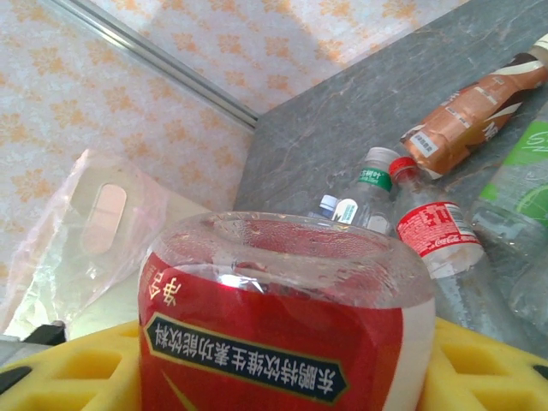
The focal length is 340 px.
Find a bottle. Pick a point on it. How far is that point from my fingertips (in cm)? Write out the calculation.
Where the fingertips would meet: pixel (278, 328), depth ≈ 9.3 cm
Bottle: pixel (274, 317), depth ≈ 5.5 cm
Ahead = object depth − fingertip depth = 5.5 − 9.3 = -3.8 cm
Right of the fingertips ≈ -0.1 cm
Down from the fingertips ≈ -1.6 cm
Straight-line distance = √(ahead² + right² + down²) = √((-3.8)² + (-0.1)² + (-1.6)²) = 4.1 cm
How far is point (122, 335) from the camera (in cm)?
7.6
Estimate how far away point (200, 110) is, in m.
0.762
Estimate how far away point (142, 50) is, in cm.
66.9
